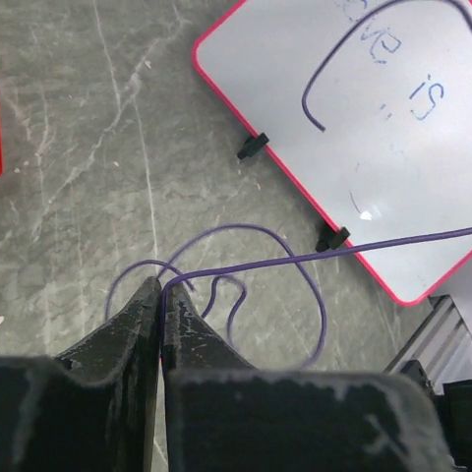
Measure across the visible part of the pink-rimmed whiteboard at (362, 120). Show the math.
Real size ~ 27.2 cm
Opposite edges: (293, 181), (468, 30)
Size in pixels = sqrt((468 - 293)**2 + (181 - 30)**2) = 231 px
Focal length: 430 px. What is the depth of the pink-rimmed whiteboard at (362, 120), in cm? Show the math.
Distance = focal length * real size / size in pixels = 430 * 27.2 / 231 = 50.6 cm
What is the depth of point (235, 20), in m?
0.481
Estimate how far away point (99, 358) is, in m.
0.080
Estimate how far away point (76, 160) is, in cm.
37.7
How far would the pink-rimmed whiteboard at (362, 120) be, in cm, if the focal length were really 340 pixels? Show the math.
Distance = focal length * real size / size in pixels = 340 * 27.2 / 231 = 40.0 cm
